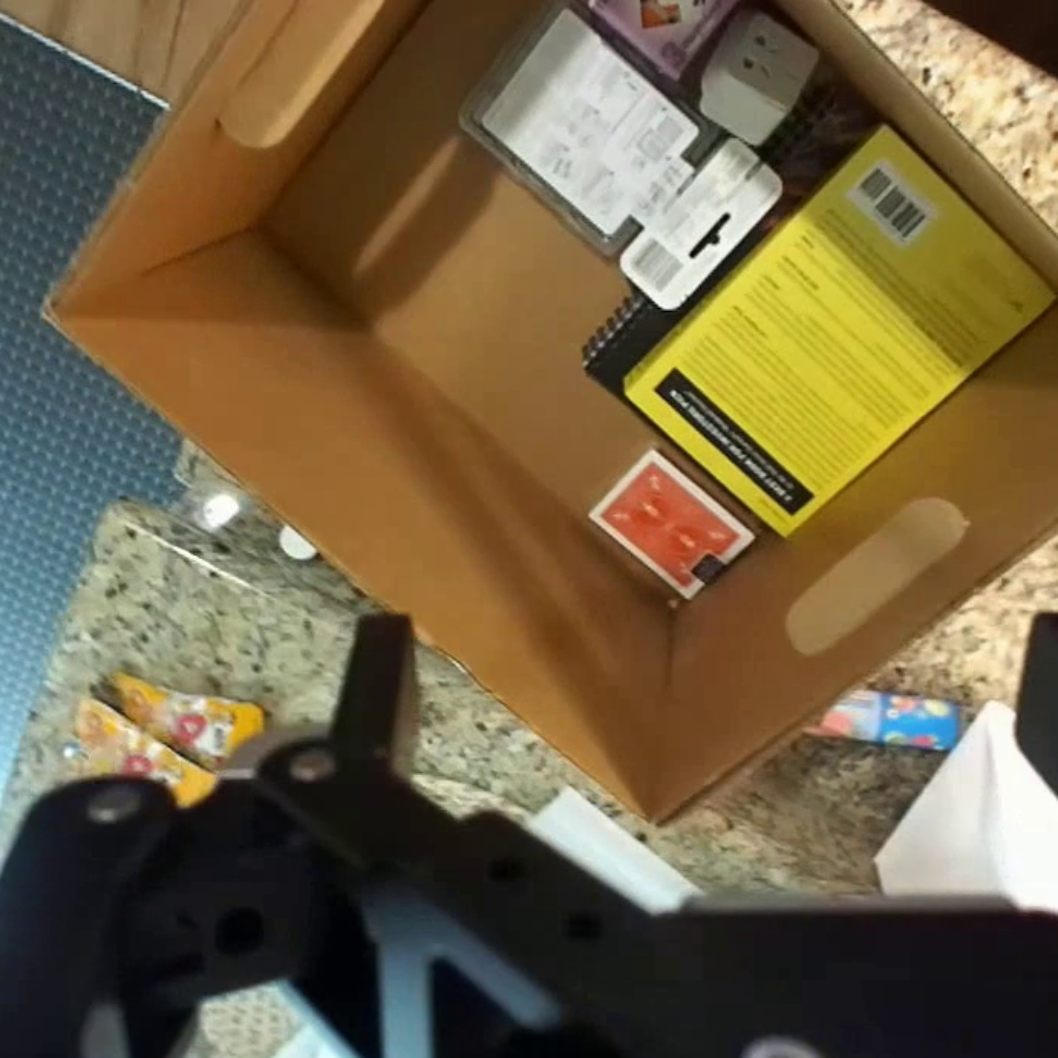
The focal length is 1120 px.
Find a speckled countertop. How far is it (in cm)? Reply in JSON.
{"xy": [141, 611], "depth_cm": 74.2}
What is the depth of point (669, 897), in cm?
74.1
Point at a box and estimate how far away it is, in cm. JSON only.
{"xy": [476, 536], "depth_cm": 65.2}
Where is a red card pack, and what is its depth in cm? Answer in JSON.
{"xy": [674, 524], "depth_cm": 74.7}
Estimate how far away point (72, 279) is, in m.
0.496
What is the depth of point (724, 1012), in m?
0.073
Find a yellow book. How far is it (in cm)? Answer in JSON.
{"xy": [845, 329], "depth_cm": 65.3}
